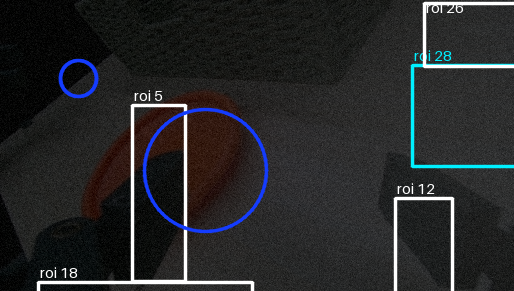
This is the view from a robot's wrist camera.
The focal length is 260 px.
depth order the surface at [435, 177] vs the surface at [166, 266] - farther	surface at [166, 266]
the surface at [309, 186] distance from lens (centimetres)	16.4
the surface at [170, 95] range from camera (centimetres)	33.8
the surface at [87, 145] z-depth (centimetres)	34.7
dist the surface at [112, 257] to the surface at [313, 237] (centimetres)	10.5
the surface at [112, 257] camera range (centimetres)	6.4
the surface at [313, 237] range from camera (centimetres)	14.3
